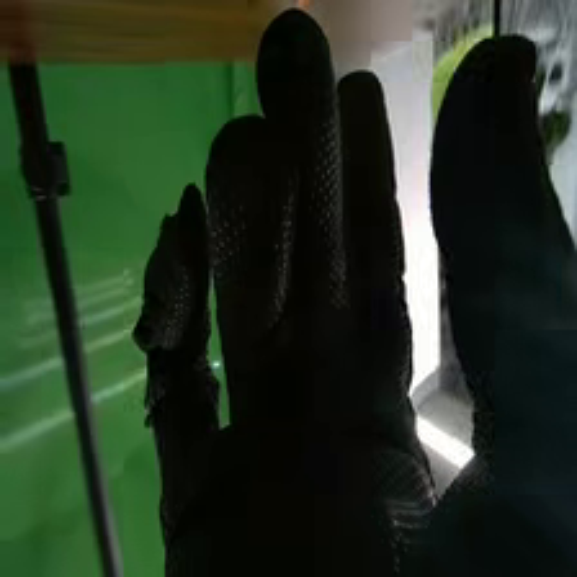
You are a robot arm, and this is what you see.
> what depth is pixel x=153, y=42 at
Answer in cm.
The depth is 28.7 centimeters.
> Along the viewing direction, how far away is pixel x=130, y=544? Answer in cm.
About 110.3 centimeters from the camera.
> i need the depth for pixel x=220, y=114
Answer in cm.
I'd say 123.5 centimeters.
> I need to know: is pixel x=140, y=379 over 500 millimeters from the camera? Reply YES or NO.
YES
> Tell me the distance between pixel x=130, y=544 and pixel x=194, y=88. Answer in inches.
Estimated: 40.6 inches.
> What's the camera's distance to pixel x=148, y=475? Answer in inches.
Depth: 44.8 inches.
